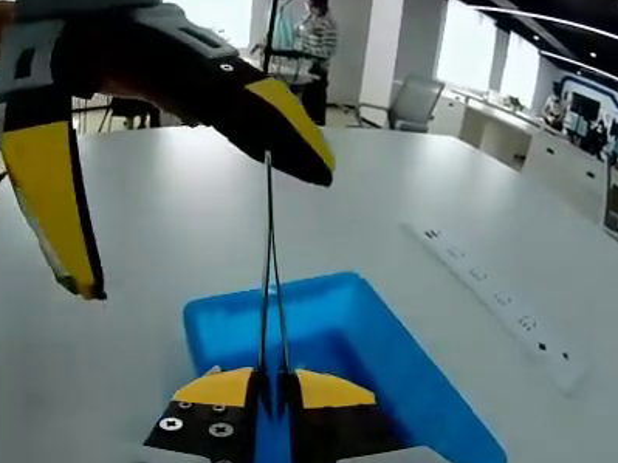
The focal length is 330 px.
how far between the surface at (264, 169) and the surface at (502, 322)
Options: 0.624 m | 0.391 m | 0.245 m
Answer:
0.391 m
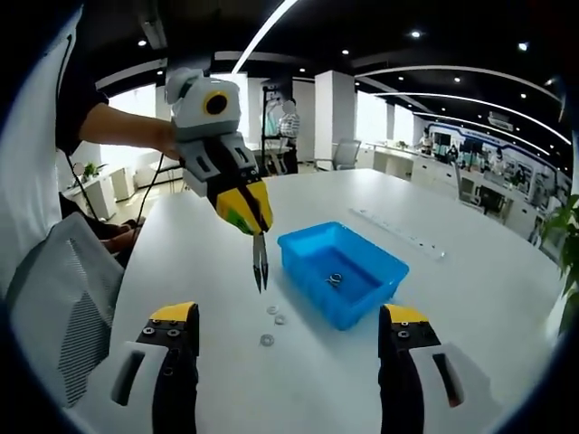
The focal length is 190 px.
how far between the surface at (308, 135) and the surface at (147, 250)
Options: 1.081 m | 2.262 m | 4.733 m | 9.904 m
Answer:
4.733 m
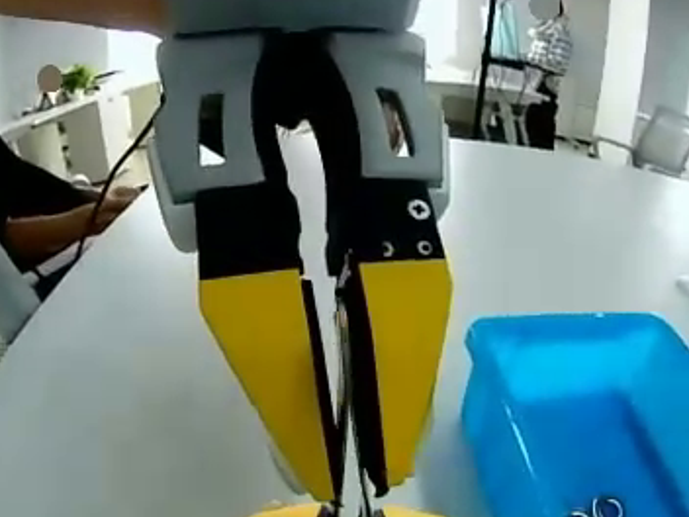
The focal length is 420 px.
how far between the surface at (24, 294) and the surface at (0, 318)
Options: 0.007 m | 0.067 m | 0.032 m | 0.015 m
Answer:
0.032 m
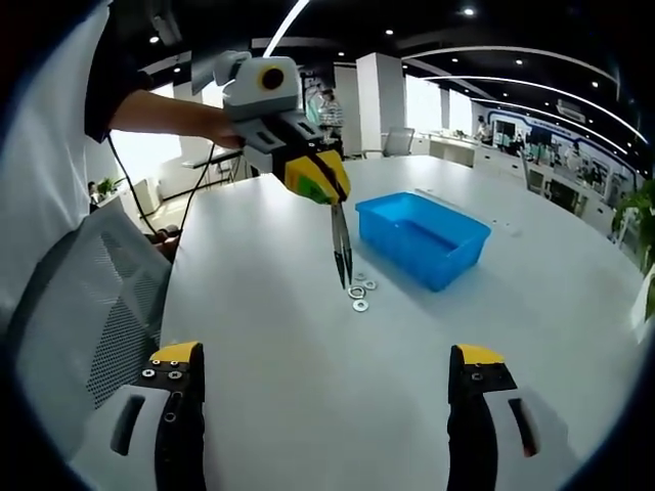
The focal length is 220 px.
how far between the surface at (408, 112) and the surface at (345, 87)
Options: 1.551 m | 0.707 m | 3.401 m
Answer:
1.551 m
